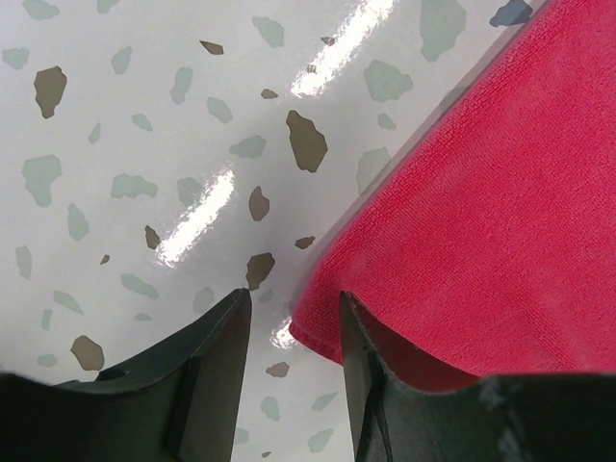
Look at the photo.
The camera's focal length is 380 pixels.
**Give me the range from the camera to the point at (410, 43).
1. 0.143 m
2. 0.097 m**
1

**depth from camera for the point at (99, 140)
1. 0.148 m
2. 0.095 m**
1

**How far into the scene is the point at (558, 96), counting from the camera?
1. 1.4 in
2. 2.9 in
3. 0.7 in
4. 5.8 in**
4

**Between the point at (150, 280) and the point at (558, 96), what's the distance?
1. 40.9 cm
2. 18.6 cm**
2

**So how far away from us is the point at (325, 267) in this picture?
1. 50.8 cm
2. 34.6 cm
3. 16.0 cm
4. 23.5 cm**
3

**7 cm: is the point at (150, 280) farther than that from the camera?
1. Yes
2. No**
1

